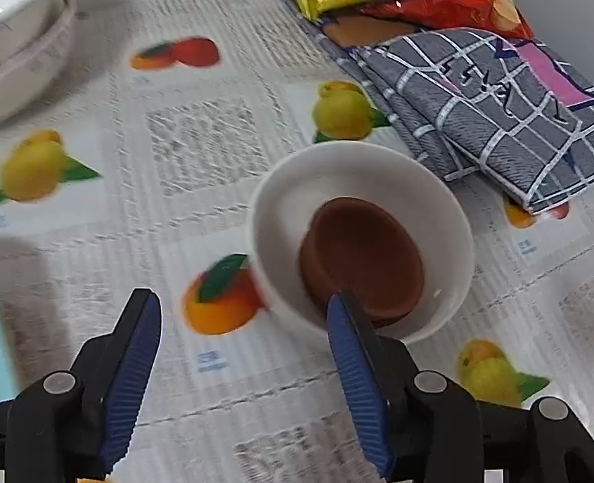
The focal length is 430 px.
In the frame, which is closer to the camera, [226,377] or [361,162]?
[226,377]

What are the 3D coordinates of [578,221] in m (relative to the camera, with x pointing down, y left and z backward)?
(-0.010, -0.251, -0.324)

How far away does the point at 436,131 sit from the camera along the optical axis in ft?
1.02

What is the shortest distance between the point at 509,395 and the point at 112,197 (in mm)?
293

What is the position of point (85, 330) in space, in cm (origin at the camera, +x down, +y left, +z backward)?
(5.4, 11.9, -22.3)

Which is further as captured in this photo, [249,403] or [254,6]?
[254,6]

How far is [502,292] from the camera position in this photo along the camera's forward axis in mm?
280

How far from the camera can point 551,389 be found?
247mm

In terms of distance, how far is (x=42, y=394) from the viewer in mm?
68

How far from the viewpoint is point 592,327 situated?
0.27 m

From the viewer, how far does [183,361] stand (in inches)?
8.96

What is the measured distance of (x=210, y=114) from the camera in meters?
0.32

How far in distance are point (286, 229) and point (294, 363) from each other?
0.247 feet

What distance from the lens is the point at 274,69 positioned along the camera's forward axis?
36.1 centimetres

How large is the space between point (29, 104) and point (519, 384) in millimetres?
431

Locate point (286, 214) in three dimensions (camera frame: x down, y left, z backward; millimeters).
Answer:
(-15, 6, -239)

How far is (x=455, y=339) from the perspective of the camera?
0.26 m

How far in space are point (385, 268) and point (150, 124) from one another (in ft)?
0.67

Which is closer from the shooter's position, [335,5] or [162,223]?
[162,223]

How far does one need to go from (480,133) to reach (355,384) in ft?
0.79

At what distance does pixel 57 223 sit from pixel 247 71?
208 millimetres

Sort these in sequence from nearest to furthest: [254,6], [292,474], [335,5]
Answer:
[292,474], [335,5], [254,6]

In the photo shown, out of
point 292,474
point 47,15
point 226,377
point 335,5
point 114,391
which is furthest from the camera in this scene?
point 335,5
